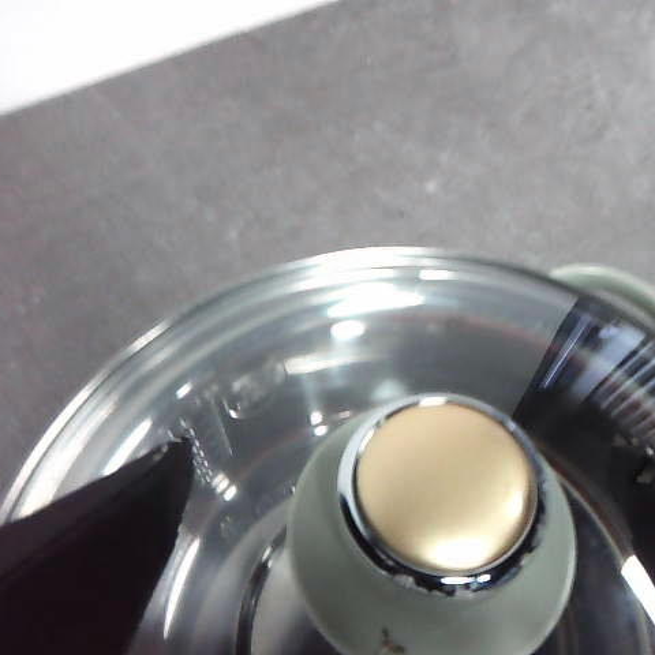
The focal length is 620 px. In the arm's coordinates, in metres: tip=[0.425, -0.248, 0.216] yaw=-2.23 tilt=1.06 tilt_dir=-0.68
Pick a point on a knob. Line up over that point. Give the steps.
Knob: pixel (434, 524)
Where the gripper would land: (402, 470)
Offset right in the picture ≈ 0.007 m
Offset up in the picture ≈ -0.012 m
Picture right, in the arm's axes = (cos(yaw), sin(yaw)) = (cos(-2.23), sin(-2.23)) = (-0.612, -0.790)
Picture up, in the arm's axes = (-sin(yaw), cos(yaw)) = (0.790, -0.612)
Move = offset right × picture right + offset up × picture up = 0.007 × (-0.612, -0.790) + (-0.012) × (0.790, -0.612) = (-0.014, 0.002) m
Target = tip + move = (0.425, -0.248) + (-0.014, 0.002) = (0.411, -0.246) m
Length of the move = √((-0.014)² + 0.002²) = 0.014 m
Lined up already (within 0.02 m)? 0.014 < 0.02, so yes
